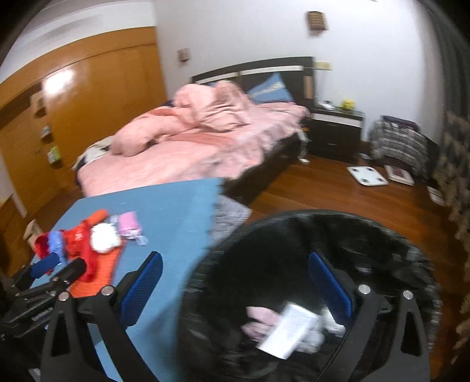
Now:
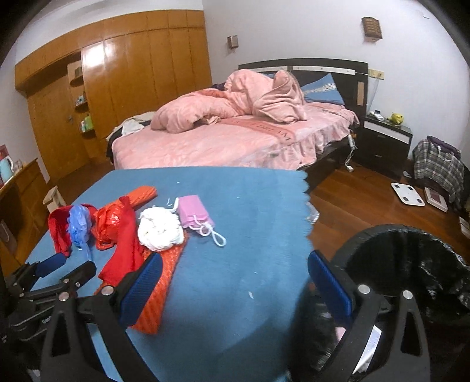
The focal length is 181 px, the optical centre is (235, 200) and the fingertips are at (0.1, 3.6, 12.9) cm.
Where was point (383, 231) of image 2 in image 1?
[281, 218]
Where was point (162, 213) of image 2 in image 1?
[103, 227]
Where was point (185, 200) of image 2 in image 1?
[123, 216]
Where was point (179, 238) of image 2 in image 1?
[118, 242]
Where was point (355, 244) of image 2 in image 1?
[245, 232]
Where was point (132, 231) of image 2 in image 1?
[89, 242]
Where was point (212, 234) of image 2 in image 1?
[138, 238]
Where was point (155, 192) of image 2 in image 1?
[107, 213]
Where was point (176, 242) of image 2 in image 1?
[116, 245]
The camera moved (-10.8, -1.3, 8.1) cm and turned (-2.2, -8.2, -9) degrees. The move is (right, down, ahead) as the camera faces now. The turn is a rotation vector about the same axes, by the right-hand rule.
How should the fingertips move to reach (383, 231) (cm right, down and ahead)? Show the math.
Match in image 1: (281, 218)
Lens distortion: too large to triangulate
Depth: about 19.1 cm
Right of the camera: about 21.1 cm
Down from the camera: about 4.4 cm
From the fingertips = (right, down, depth) - fingertips = (21.1, 4.4, 19.1) - (0.1, 3.6, 12.9) = (21.0, 0.8, 6.2) cm
Between the fingers? no
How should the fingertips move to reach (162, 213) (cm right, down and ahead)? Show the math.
Match in image 1: (103, 227)
Lens distortion: too large to triangulate
Depth: about 20.3 cm
Right of the camera: about -8.7 cm
Down from the camera: about 1.5 cm
From the fingertips = (right, down, depth) - fingertips = (-8.7, 1.5, 20.3) - (0.1, 3.6, 12.9) = (-8.8, -2.1, 7.4) cm
Between the fingers? no
